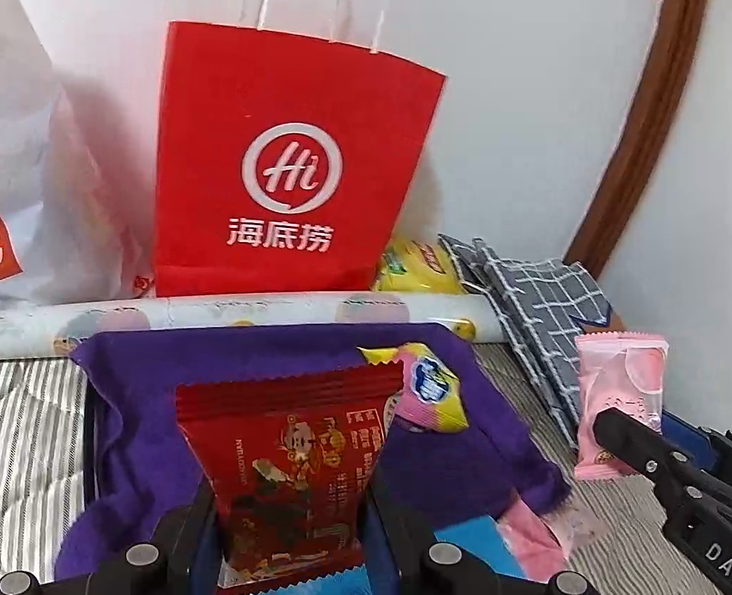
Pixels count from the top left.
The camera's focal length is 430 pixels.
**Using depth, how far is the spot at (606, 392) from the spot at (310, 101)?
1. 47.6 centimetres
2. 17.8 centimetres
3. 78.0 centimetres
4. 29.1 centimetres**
4

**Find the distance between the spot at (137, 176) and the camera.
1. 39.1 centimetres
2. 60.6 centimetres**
1

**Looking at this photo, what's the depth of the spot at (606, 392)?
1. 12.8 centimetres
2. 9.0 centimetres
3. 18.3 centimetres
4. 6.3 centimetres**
3

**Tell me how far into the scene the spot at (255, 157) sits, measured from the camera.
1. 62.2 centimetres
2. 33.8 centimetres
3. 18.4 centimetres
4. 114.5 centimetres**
2

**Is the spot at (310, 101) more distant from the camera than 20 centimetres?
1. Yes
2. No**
1

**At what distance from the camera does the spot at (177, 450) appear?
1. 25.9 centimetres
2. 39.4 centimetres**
1

